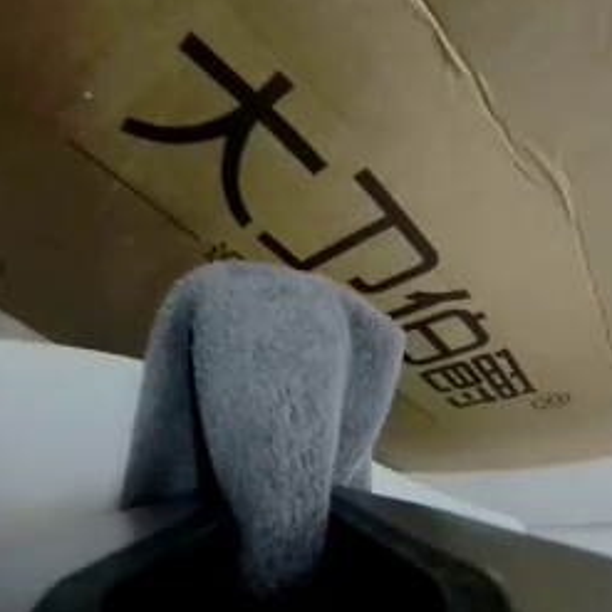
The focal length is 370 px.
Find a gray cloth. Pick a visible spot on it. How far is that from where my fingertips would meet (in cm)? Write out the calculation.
Where the fingertips would meet: at (255, 481), depth ≈ 10.7 cm
Gray cloth: at (268, 382), depth ≈ 9.6 cm
Ahead = object depth − fingertip depth = 9.6 − 10.7 = -1.1 cm
Right of the fingertips ≈ 0.4 cm
Down from the fingertips ≈ -3.3 cm
Total distance = √(ahead² + right² + down²) = √((-1.1)² + 0.4² + (-3.3)²) = 3.5 cm
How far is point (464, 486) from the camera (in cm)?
47.4
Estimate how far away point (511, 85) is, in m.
0.112
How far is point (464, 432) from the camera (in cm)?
36.0
